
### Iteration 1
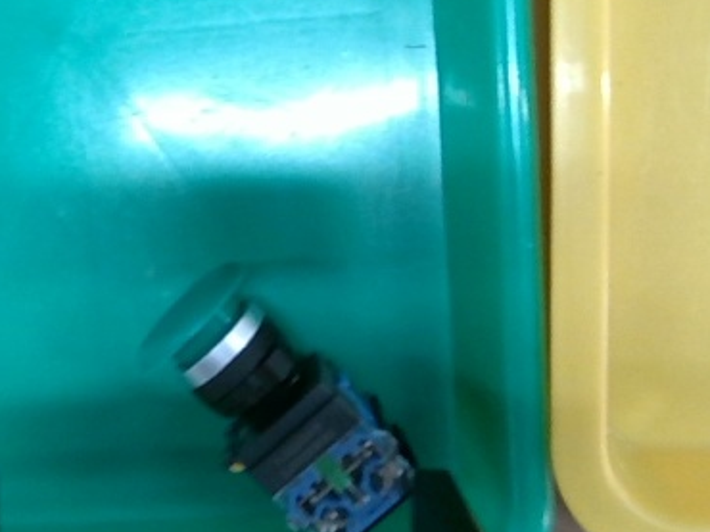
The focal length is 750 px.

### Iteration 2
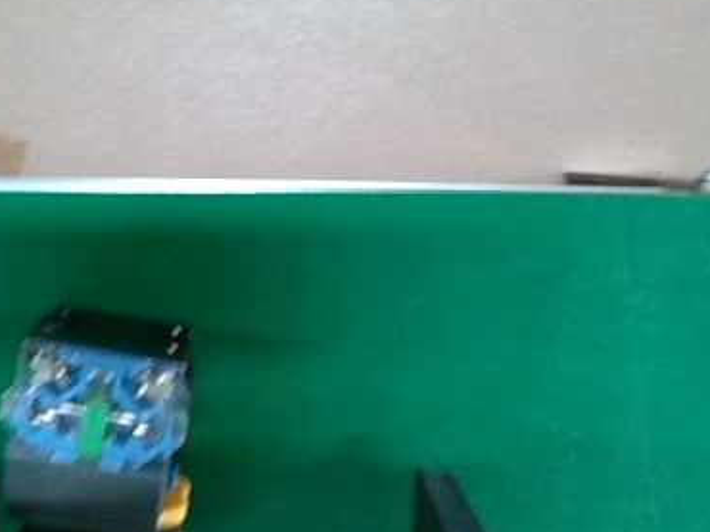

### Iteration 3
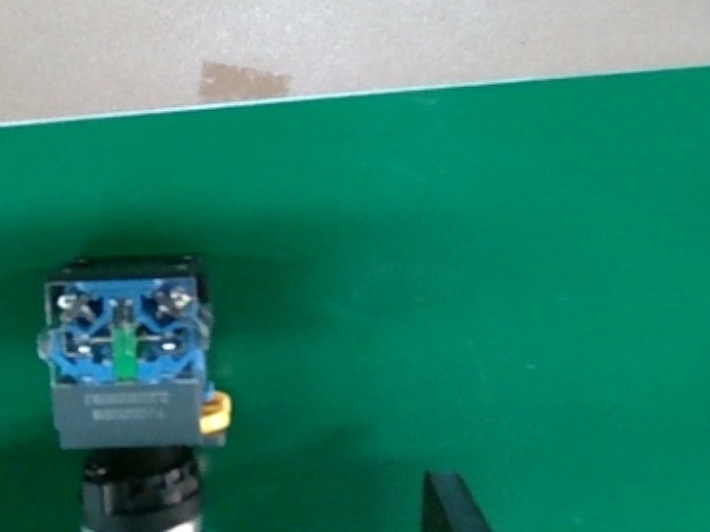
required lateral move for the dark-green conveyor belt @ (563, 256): Right.
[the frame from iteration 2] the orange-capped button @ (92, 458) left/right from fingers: 2 cm left.
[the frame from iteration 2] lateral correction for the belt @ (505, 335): 7 cm right.
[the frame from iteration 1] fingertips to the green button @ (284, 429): 4 cm.
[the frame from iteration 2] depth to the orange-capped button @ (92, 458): 13 cm.
